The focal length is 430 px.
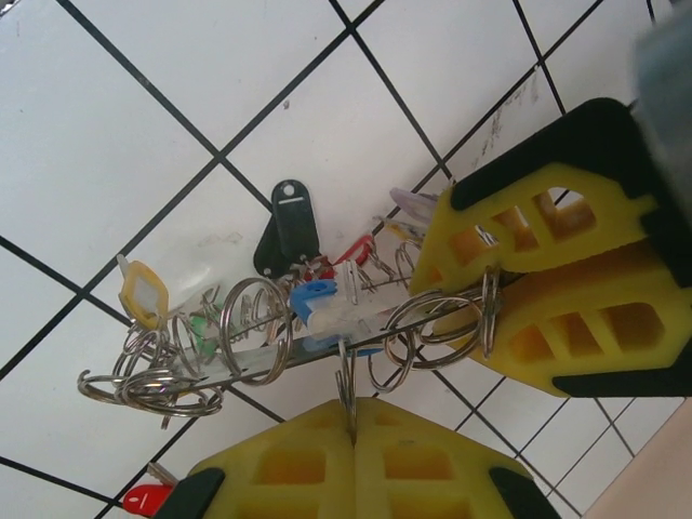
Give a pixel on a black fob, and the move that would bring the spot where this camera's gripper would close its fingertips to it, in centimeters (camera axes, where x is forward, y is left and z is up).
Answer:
(288,224), offset (15.5, 3.5, 5.7)

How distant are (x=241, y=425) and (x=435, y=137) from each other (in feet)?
0.744

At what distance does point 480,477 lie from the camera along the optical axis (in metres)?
0.060

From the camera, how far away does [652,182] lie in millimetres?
70

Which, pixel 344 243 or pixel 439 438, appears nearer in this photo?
pixel 439 438

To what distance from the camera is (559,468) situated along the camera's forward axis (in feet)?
1.534

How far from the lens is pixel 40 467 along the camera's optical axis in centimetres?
23.9

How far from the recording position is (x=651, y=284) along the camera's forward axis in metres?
0.077

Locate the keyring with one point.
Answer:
(270, 362)

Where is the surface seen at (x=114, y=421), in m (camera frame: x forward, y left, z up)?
(0.247, 0.135, -0.092)

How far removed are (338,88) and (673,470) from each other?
2.017 ft

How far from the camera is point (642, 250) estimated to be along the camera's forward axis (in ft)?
0.266

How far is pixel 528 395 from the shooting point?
0.401m

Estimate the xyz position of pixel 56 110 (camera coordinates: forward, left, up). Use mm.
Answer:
(190, 130, 69)

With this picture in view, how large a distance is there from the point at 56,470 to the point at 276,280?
166mm

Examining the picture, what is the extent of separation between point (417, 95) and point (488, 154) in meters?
0.070

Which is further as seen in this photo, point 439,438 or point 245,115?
point 245,115

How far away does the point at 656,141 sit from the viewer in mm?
68

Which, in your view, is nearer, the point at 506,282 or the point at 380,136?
the point at 506,282
